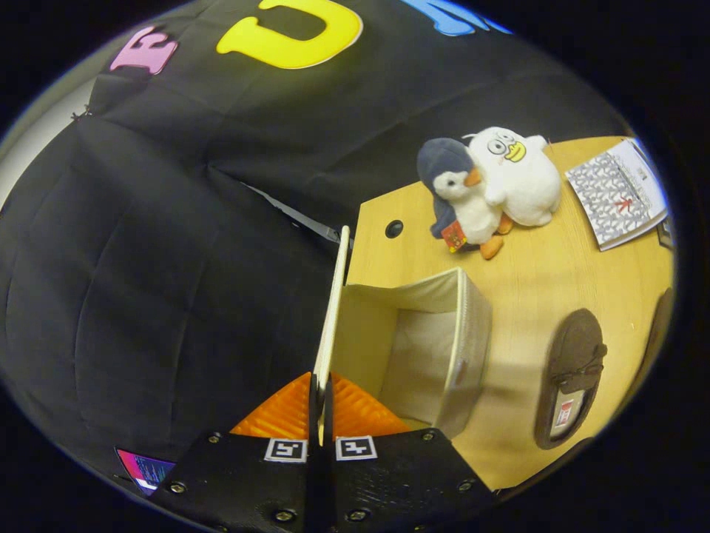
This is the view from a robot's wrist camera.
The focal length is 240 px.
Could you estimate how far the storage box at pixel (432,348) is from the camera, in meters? 0.407 meters
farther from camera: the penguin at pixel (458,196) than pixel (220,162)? No
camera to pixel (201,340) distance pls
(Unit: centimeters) 66.6 centimeters
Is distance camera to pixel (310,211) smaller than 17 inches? No
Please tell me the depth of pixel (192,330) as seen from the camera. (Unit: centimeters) 65.2 centimeters
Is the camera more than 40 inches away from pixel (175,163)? No
